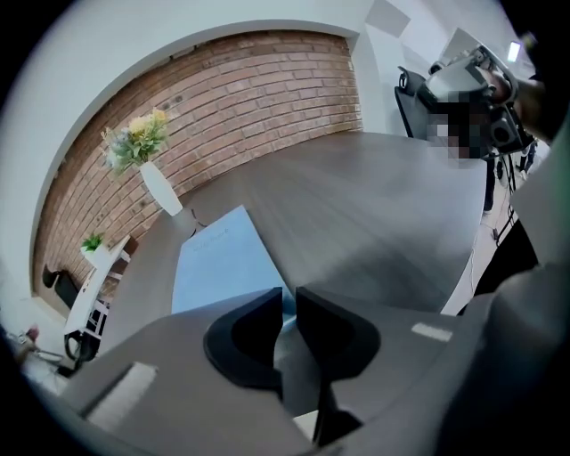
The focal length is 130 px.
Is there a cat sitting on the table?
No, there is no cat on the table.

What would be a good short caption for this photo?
Robot gripper over a dark table

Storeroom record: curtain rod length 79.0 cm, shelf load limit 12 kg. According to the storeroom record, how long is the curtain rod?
79.0 cm

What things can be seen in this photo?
There is a dark table, a light blue flat item, a white vase of flowers, a brick wall, a potted plant, a white bench or shelf, and a black gripper.

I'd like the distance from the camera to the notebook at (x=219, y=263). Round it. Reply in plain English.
15 cm.

